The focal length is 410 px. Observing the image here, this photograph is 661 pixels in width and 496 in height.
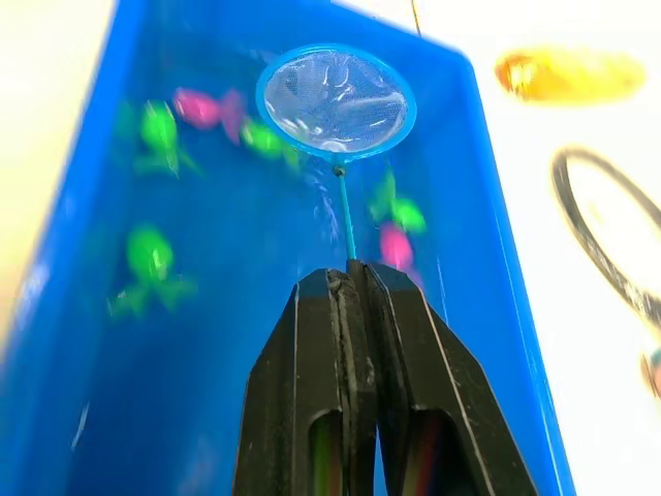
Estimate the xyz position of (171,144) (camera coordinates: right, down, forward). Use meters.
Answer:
(-0.077, -0.049, 0.196)

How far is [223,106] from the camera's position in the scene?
0.217 metres

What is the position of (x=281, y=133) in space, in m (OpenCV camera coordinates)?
(-0.021, -0.049, 0.178)

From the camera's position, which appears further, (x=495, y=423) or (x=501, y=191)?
(x=501, y=191)

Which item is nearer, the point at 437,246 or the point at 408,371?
the point at 408,371

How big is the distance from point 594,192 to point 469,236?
0.807 ft

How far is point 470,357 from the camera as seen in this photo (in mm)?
64

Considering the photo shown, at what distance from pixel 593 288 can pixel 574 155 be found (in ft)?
0.471

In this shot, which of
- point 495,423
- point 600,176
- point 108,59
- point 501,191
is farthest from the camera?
point 600,176

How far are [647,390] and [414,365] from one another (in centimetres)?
34.0

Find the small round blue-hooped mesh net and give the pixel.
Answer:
[336,101]

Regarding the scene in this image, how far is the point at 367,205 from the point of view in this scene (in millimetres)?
234

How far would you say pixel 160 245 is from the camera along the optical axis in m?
0.173

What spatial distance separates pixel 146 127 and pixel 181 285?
0.081m

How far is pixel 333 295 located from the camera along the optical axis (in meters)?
0.077

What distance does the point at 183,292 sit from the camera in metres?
0.168

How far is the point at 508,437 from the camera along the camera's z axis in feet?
0.183

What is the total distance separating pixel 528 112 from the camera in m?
0.390
